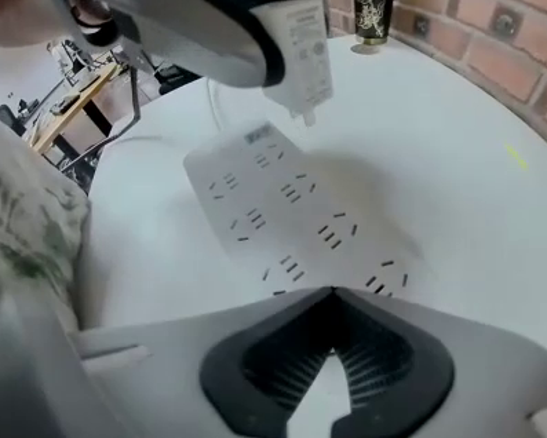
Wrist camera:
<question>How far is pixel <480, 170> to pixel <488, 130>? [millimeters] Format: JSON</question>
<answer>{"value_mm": 75}</answer>
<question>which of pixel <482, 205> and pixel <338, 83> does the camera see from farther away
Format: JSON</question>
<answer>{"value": "pixel <338, 83>"}</answer>
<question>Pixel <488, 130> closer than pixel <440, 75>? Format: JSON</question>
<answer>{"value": true}</answer>
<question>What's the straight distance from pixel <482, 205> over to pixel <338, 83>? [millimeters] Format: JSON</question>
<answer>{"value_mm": 235}</answer>
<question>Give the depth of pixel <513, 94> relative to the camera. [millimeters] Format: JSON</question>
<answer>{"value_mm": 124}</answer>
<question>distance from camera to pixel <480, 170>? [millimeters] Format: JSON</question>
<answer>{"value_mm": 130}</answer>
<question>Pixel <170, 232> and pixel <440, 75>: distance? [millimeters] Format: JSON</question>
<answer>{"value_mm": 407}</answer>
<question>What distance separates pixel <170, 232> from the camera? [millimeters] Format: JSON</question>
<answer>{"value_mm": 197}</answer>
